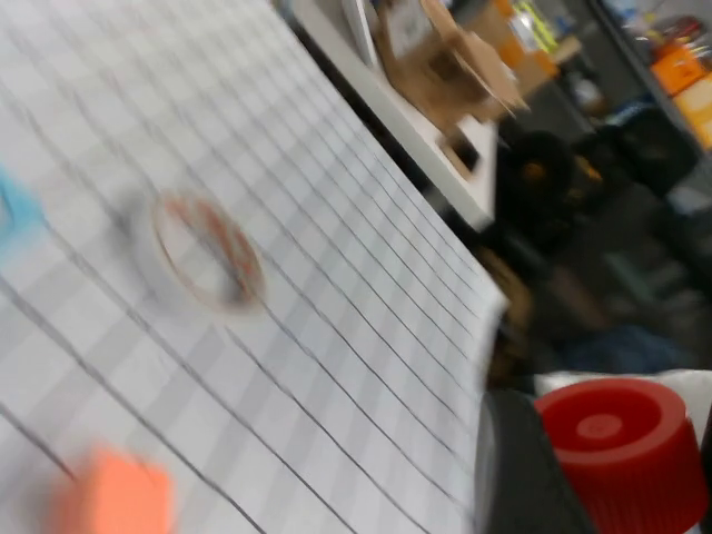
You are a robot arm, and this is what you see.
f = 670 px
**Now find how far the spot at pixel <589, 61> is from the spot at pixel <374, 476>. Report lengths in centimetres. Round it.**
289 centimetres

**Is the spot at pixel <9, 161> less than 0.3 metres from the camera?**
no

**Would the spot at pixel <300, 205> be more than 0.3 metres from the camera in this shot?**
yes

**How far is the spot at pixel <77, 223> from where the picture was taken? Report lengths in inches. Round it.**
16 inches

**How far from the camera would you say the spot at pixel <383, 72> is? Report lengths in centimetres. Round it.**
105 centimetres

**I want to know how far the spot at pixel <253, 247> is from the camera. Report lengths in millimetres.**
525 millimetres

